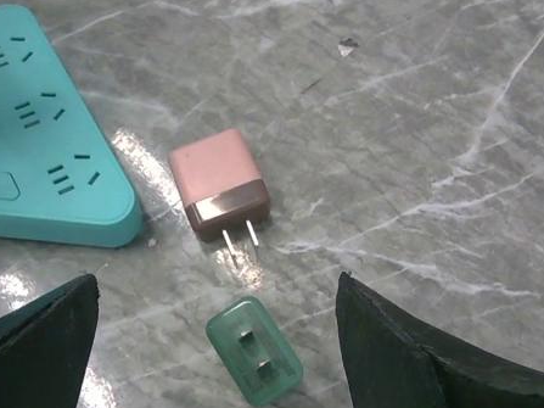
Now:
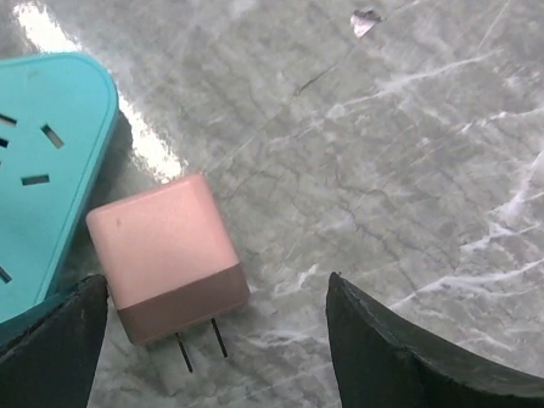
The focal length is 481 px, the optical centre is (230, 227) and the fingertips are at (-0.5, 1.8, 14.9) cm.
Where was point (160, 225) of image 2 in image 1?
[212, 157]
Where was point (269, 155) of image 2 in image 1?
[286, 130]
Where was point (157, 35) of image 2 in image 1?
[213, 66]
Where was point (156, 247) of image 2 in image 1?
[209, 170]
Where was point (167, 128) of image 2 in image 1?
[219, 117]
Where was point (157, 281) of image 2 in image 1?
[210, 191]
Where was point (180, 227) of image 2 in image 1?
[225, 157]
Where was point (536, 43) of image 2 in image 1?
[473, 50]
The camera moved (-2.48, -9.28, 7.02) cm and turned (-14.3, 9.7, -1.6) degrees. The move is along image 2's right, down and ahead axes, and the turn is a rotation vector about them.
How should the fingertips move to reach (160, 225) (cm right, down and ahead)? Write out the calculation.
In image 1: (212, 157)
Lens distortion: small
Without the rotation = (212, 157) rotated by (14.3, -9.7, 1.6) degrees = (128, 22)
Disparity in y = 22 - 225 = -203 px
Pixels from centre = 22 - 227 = -205 px
Depth = (focal length × move down - pixels from centre × move ahead) / disparity = (481 × (-9.28) - (-205) × 7.02) / (-203) = (-4463.68 - (-1439.1)) / (-203) = -3024.58 / (-203) = 14.9 cm
Right of the camera = (x - centre x) × depth / focal length = (160 - 230) × 14.9 / 481 = -2.2 cm
Down from the camera = (y - centre y) × depth / focal length = (225 - 227) × 14.9 / 481 = -0.1 cm
Offset = (right, down, depth) - fingertips = (-2.2, -0.1, 14.9) - (-0.5, 1.8, 14.9) = (-1.7, -1.9, 0.0) cm
Between the fingers? maybe
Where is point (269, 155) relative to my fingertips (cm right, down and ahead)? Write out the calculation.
In image 1: (286, 130)
Lens distortion: small
Without the rotation = (286, 130) rotated by (14.3, -9.7, 1.6) degrees = (210, -3)
Disparity in y = -3 - 155 = -158 px
Pixels from centre = -3 - 227 = -230 px
Depth = (focal length × move down - pixels from centre × move ahead) / disparity = (481 × (-9.28) - (-230) × 7.02) / (-158) = (-4463.68 - (-1614.6)) / (-158) = -2849.08 / (-158) = 18.0 cm
Right of the camera = (x - centre x) × depth / focal length = (269 - 230) × 18.0 / 481 = 1.5 cm
Down from the camera = (y - centre y) × depth / focal length = (155 - 227) × 18.0 / 481 = -2.7 cm
Offset = (right, down, depth) - fingertips = (1.5, -2.7, 18.0) - (-0.5, 1.8, 14.9) = (2.0, -4.5, 3.1) cm
Between the fingers? no
